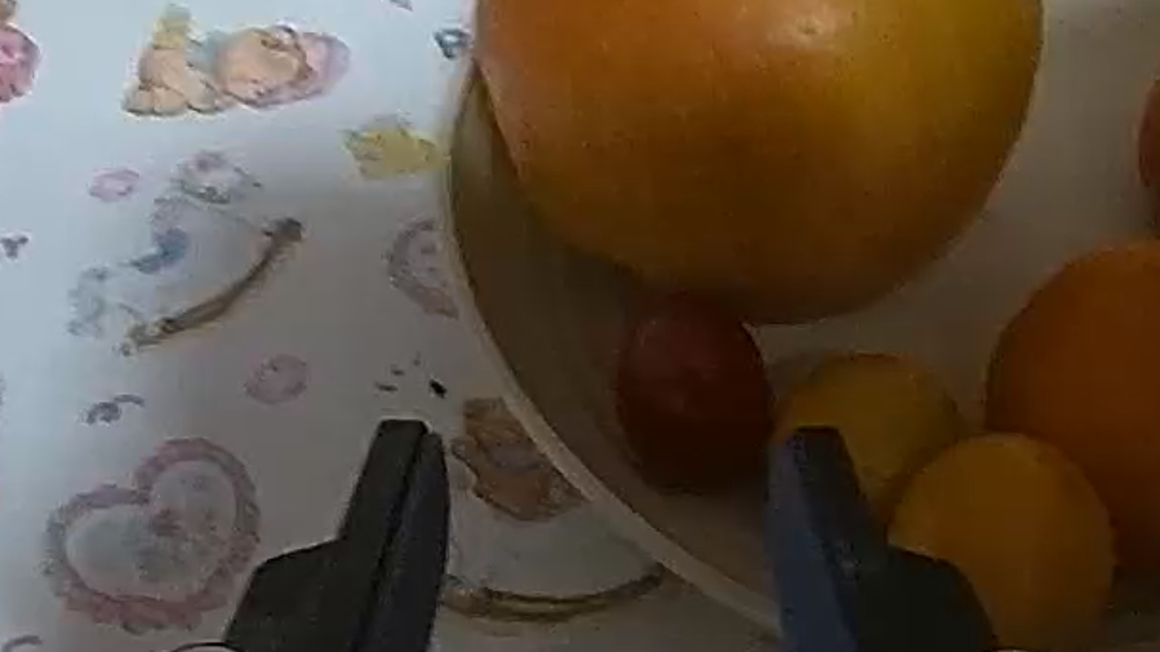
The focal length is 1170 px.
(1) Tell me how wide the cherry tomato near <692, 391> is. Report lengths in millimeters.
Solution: Best guess: 21 millimeters.
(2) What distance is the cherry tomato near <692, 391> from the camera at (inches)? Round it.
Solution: 6 inches or so.
